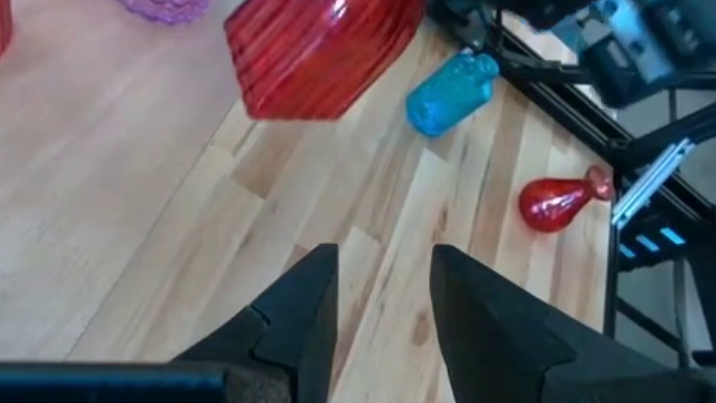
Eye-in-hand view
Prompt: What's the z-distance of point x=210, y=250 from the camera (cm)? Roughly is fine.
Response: About 41 cm.

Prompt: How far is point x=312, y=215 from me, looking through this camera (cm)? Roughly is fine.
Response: It's roughly 48 cm from the lens.

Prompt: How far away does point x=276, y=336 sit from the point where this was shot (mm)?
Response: Its depth is about 65 mm.

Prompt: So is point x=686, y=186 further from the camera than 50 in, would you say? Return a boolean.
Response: False

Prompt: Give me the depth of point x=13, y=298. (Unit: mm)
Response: Roughly 212 mm.

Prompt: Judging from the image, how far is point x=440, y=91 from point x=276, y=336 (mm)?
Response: 512 mm

